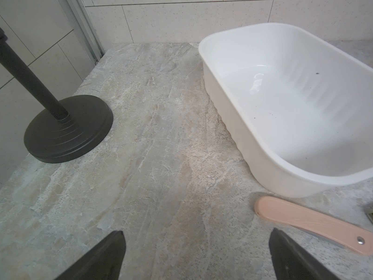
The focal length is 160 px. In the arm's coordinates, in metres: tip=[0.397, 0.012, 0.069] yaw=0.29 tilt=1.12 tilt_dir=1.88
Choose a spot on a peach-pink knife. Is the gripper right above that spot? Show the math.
Peach-pink knife: at (314, 225)
Spot straight below the gripper: (201, 247)
Error right in the picture ~ 0.101 m
Error up in the picture ~ 0.013 m
Picture right, in the arm's axes = (cos(yaw), sin(yaw)) = (cos(0.29), sin(0.29)) = (0.958, 0.286)
Picture up, in the arm's axes = (-sin(yaw), cos(yaw)) = (-0.286, 0.958)
Move = error right * picture right + error up * picture up = 0.101 * (0.958, 0.286) + 0.013 * (-0.286, 0.958) = (0.093, 0.041) m
Target = tip + move = (0.397, 0.012) + (0.093, 0.041) = (0.490, 0.053) m
Length of the move = sqrt(0.093**2 + 0.041**2) = 0.102 m
Lined up (within 0.02 m)? 0.102 >= 0.02, so no
